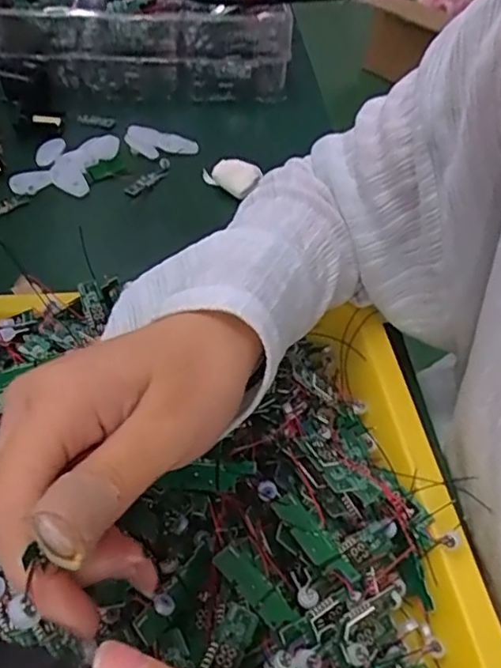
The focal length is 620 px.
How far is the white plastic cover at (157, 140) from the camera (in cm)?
53.5
